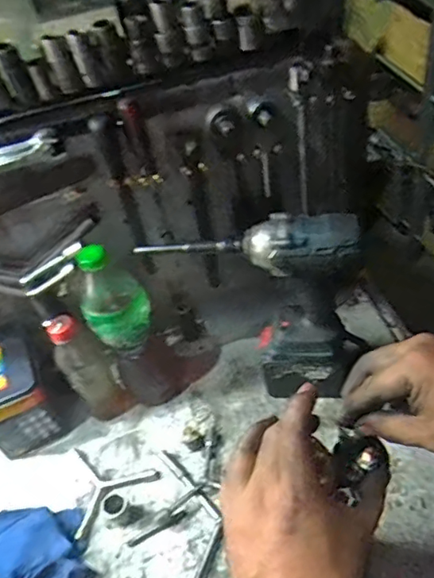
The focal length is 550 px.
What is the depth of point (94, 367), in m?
0.73
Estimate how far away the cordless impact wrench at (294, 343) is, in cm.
71.2
